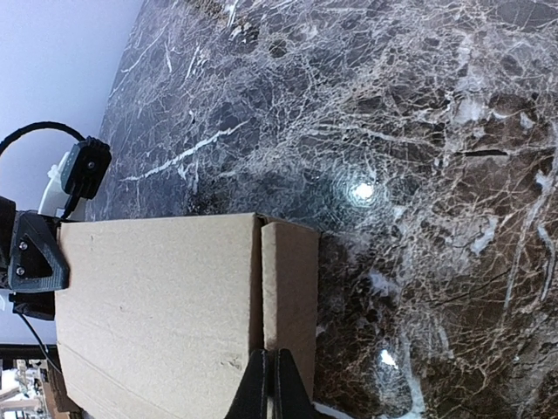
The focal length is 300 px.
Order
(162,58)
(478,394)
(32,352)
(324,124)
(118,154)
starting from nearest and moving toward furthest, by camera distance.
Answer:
1. (478,394)
2. (324,124)
3. (162,58)
4. (118,154)
5. (32,352)

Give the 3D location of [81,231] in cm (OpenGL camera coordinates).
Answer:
(-12.9, -1.5, -17.6)

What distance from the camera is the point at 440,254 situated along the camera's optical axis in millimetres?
101

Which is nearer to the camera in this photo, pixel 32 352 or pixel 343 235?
pixel 343 235

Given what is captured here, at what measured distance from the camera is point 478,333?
0.280 ft

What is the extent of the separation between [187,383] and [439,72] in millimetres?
179

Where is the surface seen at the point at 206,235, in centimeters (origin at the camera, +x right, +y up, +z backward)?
(-2.6, -1.0, -11.8)

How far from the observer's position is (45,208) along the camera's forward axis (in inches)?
8.54

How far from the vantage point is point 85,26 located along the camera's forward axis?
53.3cm

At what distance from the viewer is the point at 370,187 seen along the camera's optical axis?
127 millimetres

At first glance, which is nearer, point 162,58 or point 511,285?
point 511,285

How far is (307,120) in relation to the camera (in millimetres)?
158

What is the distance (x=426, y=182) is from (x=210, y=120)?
174 mm

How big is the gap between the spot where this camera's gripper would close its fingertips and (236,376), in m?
0.020

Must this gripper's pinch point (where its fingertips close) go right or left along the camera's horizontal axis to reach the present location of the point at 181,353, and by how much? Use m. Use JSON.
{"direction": "left", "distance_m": 0.040}

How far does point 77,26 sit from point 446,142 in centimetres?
79.3

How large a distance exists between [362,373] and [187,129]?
23.3 cm

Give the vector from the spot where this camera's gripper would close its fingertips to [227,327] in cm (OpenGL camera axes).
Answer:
(-1.7, 0.7, -1.4)

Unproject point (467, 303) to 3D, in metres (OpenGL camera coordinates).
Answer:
(0.073, -0.034, -0.091)

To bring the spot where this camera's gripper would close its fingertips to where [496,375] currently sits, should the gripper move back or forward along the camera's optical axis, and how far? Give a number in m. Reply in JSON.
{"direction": "back", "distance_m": 0.018}

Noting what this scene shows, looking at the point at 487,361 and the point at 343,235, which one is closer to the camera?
the point at 487,361

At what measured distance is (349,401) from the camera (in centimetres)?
11.7

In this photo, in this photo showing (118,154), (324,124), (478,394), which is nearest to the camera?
(478,394)

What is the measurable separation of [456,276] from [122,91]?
57.4 centimetres

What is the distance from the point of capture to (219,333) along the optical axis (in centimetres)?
11.0

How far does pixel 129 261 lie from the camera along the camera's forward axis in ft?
0.480

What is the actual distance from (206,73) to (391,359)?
10.13 inches
